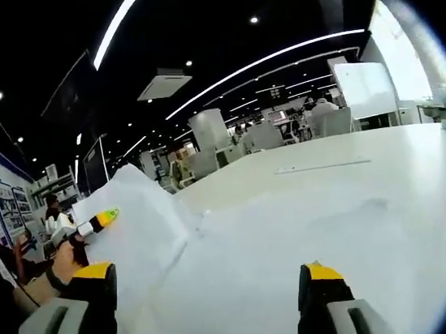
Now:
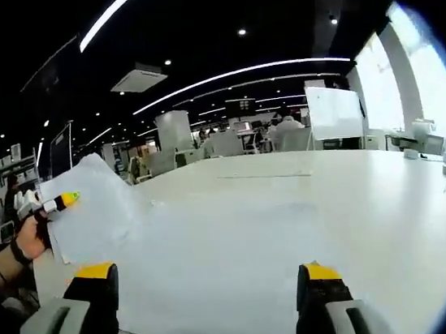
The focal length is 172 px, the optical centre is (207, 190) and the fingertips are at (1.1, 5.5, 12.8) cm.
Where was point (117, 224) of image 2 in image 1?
[163, 241]
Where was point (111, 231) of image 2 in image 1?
[157, 250]
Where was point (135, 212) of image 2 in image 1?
[182, 226]
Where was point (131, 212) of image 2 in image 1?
[177, 227]
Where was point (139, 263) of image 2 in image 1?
[189, 284]
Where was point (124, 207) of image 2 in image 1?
[169, 222]
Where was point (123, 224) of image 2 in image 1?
[169, 241]
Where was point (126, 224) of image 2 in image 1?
[173, 241]
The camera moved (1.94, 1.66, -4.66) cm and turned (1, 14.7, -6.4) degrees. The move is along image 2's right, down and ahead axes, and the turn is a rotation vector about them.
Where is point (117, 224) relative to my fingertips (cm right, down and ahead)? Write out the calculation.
Same point in image 1: (163, 241)
Lens distortion: noticeable, but triangulation still works here
With the camera's turn undone = (163, 241) rotated by (-1, -14.7, 6.4) degrees = (105, 242)
Shift in y = 242 - 224 = 18 px
Pixels from centre = 242 - 190 = 52 px
Depth = (focal length * move down - pixels from centre * move ahead) / shift = (172 * 1.66 - 52 * (-4.66)) / 18 = (285.52 - (-242.32)) / 18 = 527.84 / 18 = 29.3 cm
Right of the camera: about -17.3 cm
Down from the camera: about 6.5 cm
Offset = (right, down, depth) - fingertips = (-17.3, 6.5, 29.3) - (1.1, 5.5, 12.8) = (-18.4, 1.0, 16.5) cm
Between the fingers? no
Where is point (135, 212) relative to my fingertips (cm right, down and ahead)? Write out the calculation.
Same point in image 1: (182, 226)
Lens distortion: small
With the camera's turn undone = (182, 226) rotated by (-1, -14.7, 6.4) degrees = (129, 226)
Shift in y = 226 - 212 = 14 px
Pixels from centre = 226 - 190 = 36 px
Depth = (focal length * move down - pixels from centre * move ahead) / shift = (172 * 1.66 - 36 * (-4.66)) / 14 = (285.52 - (-167.76)) / 14 = 453.28 / 14 = 32.4 cm
Right of the camera: about -14.6 cm
Down from the camera: about 4.5 cm
Offset = (right, down, depth) - fingertips = (-14.6, 4.5, 32.4) - (1.1, 5.5, 12.8) = (-15.7, -1.0, 19.6) cm
Between the fingers? no
